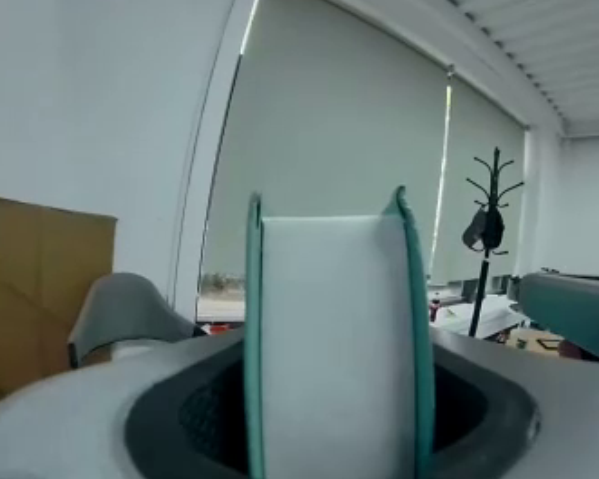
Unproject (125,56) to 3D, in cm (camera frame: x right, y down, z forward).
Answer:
(-78.8, -76.5, 93.9)

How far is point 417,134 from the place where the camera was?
1873mm

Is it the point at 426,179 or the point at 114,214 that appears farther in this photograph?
the point at 426,179

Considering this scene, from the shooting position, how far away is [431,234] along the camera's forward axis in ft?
6.876

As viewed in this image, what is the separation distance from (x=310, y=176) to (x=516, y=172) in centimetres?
276.0

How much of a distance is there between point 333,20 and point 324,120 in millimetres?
721

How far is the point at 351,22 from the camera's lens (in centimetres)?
149.0

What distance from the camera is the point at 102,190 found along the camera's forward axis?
102.3 centimetres

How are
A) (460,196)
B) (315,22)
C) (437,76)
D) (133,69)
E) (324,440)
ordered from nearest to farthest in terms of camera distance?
(324,440) → (133,69) → (315,22) → (437,76) → (460,196)

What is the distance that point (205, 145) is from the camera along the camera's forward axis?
114.4cm

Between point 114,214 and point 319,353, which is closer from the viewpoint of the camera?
point 319,353

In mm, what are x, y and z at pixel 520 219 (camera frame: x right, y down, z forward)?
(2731, -163, 2785)

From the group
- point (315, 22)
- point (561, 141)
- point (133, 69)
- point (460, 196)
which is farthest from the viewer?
point (561, 141)

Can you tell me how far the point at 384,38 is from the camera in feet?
5.277

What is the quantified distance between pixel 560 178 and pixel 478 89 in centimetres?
224.1

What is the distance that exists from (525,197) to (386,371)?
3897 millimetres

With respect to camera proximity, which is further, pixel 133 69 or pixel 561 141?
pixel 561 141

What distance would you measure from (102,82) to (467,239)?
7.562 feet

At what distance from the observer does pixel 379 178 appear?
1.788 m

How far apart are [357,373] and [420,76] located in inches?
93.39

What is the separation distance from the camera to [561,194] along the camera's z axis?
9.452 ft

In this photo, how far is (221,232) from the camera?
1.455 metres

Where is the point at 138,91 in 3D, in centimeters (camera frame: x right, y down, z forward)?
(-71.7, -61.6, 99.9)
